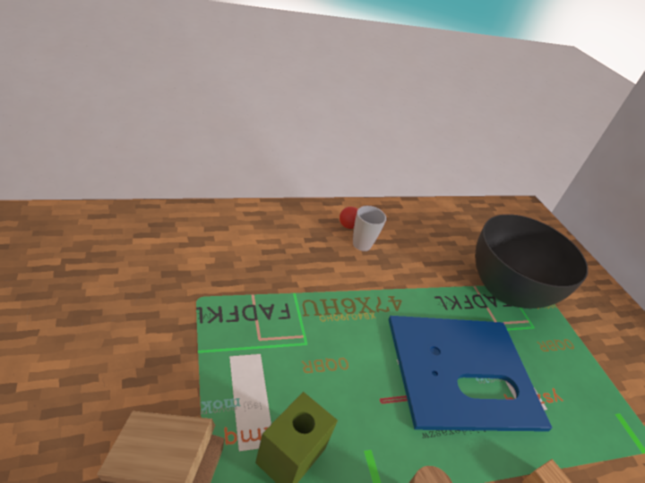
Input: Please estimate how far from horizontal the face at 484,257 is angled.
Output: Roughly 84°.
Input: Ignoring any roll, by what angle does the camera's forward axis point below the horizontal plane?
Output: Roughly 40°.
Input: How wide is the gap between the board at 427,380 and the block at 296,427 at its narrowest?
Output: Roughly 11.6 cm.
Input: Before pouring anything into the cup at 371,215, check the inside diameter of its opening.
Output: Roughly 4.6 cm.
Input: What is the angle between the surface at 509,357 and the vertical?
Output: Roughly 90°.
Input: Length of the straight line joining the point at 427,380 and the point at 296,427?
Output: Roughly 19.9 cm.
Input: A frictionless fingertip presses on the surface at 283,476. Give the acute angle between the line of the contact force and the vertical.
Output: Roughly 90°.
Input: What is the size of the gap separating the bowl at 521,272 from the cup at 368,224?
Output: Roughly 15.4 cm.
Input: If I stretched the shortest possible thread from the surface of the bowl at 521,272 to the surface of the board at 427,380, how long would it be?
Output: Roughly 3.7 cm.
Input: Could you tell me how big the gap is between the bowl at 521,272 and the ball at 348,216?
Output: Roughly 19.7 cm.
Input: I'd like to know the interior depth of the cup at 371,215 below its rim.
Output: Roughly 6.1 cm.
